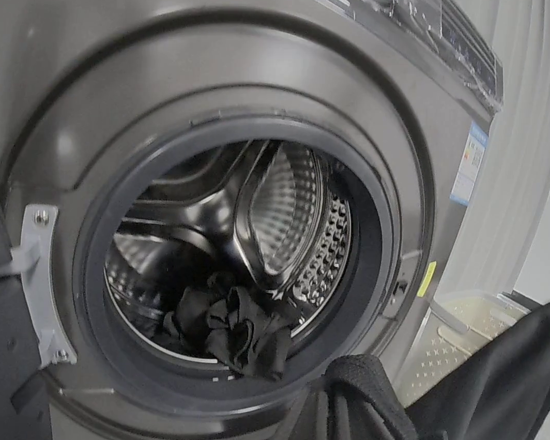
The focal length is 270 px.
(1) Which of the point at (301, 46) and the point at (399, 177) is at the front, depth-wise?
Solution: The point at (301, 46)
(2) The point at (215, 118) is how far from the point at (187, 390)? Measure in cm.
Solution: About 27.6 cm
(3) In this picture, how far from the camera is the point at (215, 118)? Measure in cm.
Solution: About 18.5 cm
